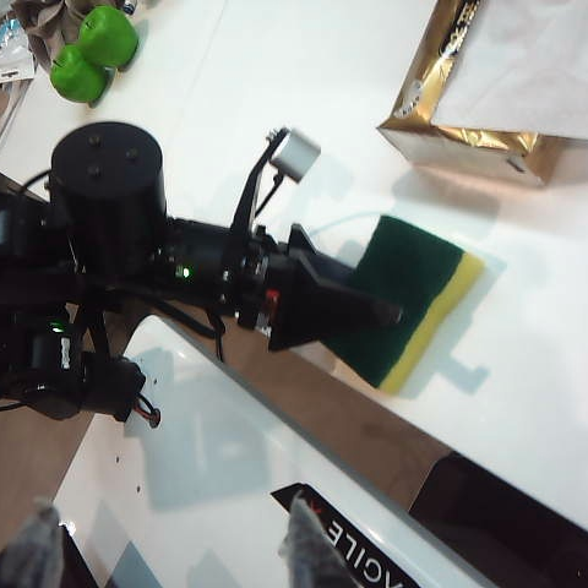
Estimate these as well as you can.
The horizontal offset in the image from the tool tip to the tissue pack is 16.4 cm right.
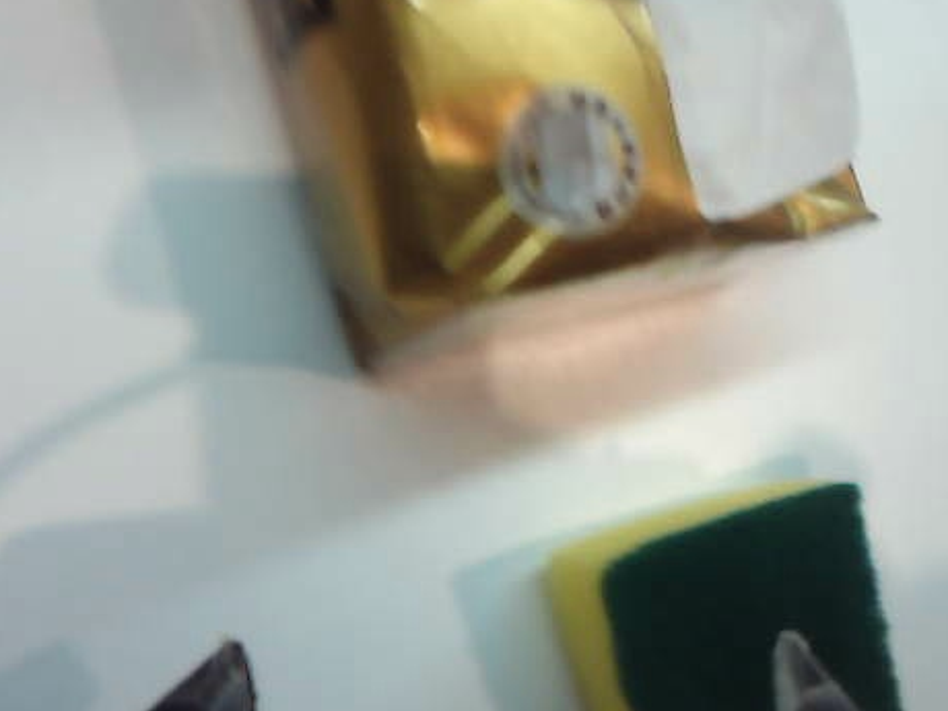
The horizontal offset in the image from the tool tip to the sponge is 2.3 cm right.
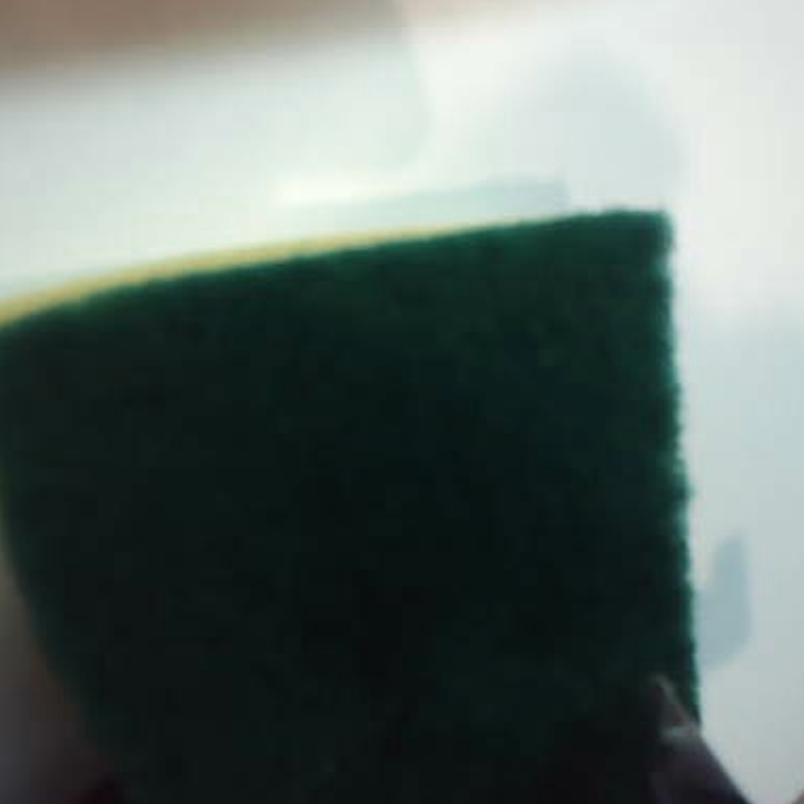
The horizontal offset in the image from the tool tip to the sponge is 1.2 cm left.
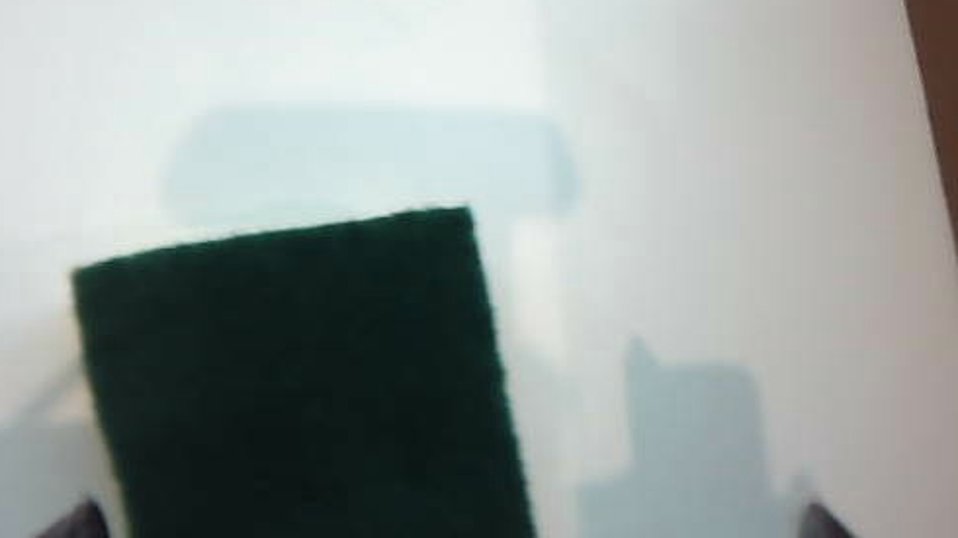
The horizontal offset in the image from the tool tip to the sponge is 3.1 cm left.
